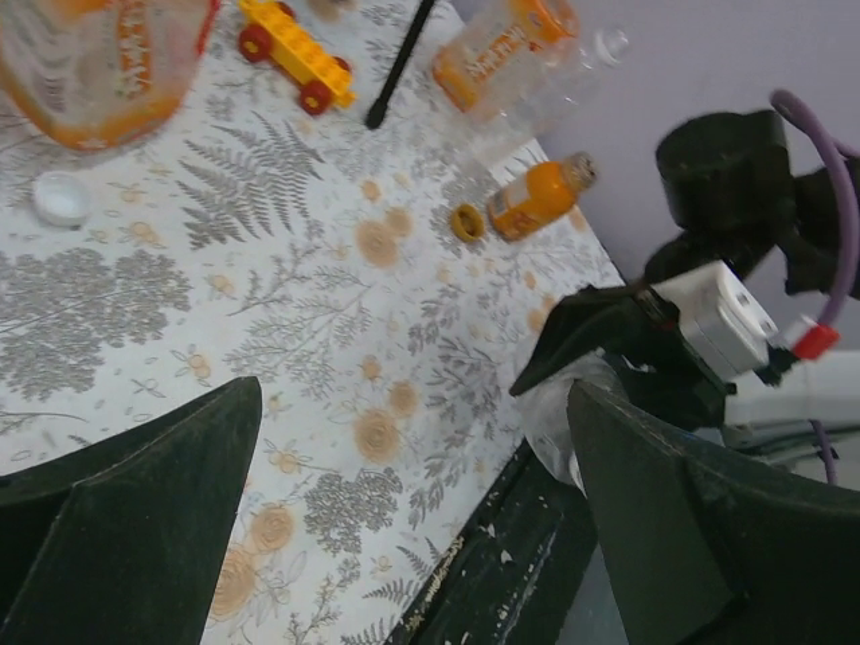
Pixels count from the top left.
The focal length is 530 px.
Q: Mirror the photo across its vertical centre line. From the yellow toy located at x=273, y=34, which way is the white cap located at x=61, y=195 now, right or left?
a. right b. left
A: a
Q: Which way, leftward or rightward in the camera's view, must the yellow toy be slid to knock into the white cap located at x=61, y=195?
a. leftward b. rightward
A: a
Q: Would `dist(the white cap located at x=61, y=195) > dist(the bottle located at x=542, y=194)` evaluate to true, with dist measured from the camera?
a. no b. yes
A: a
